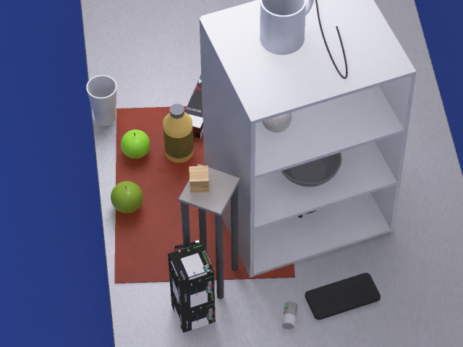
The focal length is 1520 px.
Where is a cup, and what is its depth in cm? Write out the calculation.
Position in the image: (103, 98)
Edges: (101, 75), (101, 125)
Size in the image = 125 − 75 = 50 px
Real size ≈ 11.2 cm
Depth = focal length × real size ÷ size in the image = 1520 × 11.2 ÷ 50 = 340.5 cm
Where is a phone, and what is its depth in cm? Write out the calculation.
Position in the image: (342, 296)
Edges: (309, 306), (375, 285)
Size in the image = √((375 − 309)² + (306 − 285)²) = 69 px
Real size ≈ 14.1 cm
Depth = focal length × real size ÷ size in the image = 1520 × 14.1 ÷ 69 = 310.6 cm
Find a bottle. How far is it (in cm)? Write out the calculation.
Position in the image: (178, 134)
Edges: (163, 134), (192, 132)
Size in the image = √((192 − 163)² + (134 − 132)²) = 29 px
Real size ≈ 6.0 cm
Depth = focal length × real size ÷ size in the image = 1520 × 6.0 ÷ 29 = 314.5 cm
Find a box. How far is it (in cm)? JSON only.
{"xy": [192, 287], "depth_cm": 287.6}
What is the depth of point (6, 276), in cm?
385.3
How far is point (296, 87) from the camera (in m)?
2.71
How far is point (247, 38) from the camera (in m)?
2.78
